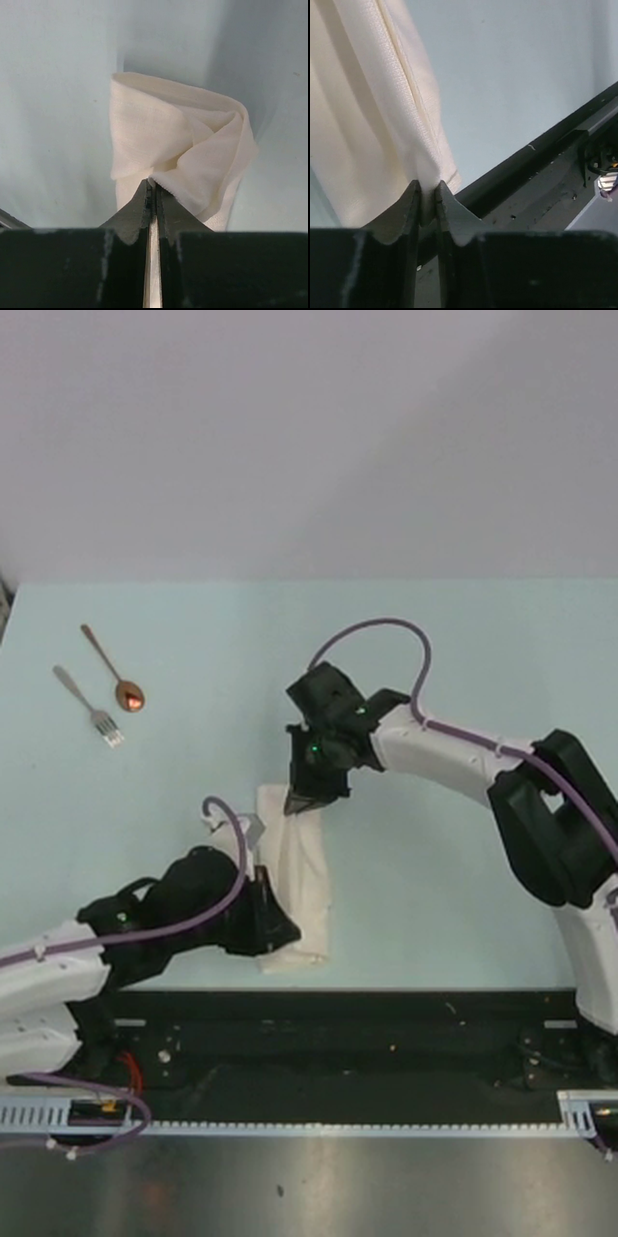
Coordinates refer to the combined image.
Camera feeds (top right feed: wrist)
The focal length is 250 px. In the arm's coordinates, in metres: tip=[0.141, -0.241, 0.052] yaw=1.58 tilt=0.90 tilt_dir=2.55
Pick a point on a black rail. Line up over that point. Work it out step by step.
Black rail: at (543, 167)
Where the gripper would land: (388, 169)
Error right in the picture ≈ 0.215 m
Error up in the picture ≈ -0.029 m
Picture right, in the arm's axes = (cos(yaw), sin(yaw)) = (cos(1.58), sin(1.58)) = (-0.009, 1.000)
Picture up, in the arm's axes = (-sin(yaw), cos(yaw)) = (-1.000, -0.009)
Move = error right × picture right + error up × picture up = 0.215 × (-0.009, 1.000) + (-0.029) × (-1.000, -0.009) = (0.027, 0.215) m
Target = tip + move = (0.141, -0.241) + (0.027, 0.215) = (0.168, -0.026) m
Distance to move = √(0.027² + 0.215²) = 0.217 m
Lined up before moving (within 0.02 m)? 0.217 ≥ 0.02, so no
